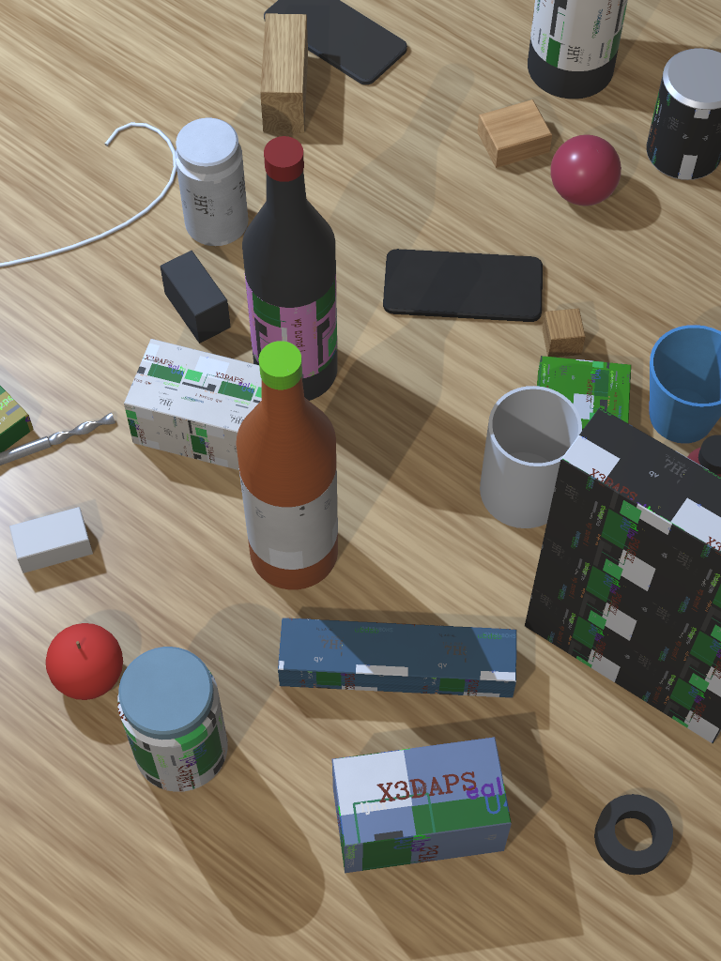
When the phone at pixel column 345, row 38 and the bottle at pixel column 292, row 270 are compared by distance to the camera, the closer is the bottle.
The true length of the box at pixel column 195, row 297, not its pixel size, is 0.08 m.
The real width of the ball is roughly 0.07 m.
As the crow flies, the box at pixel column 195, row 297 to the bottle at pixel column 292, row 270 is 0.19 m.
